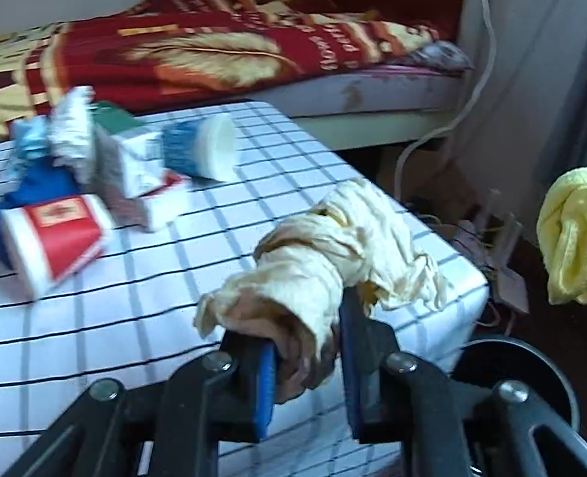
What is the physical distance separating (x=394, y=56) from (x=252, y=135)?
0.53 meters

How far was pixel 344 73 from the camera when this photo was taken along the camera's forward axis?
76.9 cm

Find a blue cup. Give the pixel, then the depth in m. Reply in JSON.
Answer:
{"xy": [201, 149], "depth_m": 0.355}

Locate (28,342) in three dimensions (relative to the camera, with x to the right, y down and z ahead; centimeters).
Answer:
(-19.0, 8.0, 20.8)

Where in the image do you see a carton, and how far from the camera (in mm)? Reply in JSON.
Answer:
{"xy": [131, 161], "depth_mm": 278}

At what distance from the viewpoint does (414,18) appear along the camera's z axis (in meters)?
1.02

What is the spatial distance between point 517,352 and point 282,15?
1158 millimetres

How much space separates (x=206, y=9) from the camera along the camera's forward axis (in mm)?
1279

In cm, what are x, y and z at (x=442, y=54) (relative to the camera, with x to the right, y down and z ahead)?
(41.4, -50.2, 87.0)

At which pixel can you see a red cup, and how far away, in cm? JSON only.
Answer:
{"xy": [56, 236], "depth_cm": 23.0}

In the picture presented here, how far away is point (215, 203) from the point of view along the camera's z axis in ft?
1.19

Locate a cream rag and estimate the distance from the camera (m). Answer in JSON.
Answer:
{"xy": [324, 269], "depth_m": 0.108}

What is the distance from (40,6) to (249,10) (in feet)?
4.02

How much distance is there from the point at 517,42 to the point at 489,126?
0.923 ft

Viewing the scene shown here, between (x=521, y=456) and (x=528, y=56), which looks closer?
(x=521, y=456)

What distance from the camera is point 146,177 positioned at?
29.8 cm

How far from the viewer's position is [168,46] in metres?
0.61

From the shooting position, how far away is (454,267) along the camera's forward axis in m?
0.30

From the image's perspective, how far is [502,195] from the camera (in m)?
1.01

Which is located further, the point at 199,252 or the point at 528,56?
the point at 528,56

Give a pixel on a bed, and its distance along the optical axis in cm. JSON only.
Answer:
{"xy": [228, 52], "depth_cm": 63.9}

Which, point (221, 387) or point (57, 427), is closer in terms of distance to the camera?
point (57, 427)
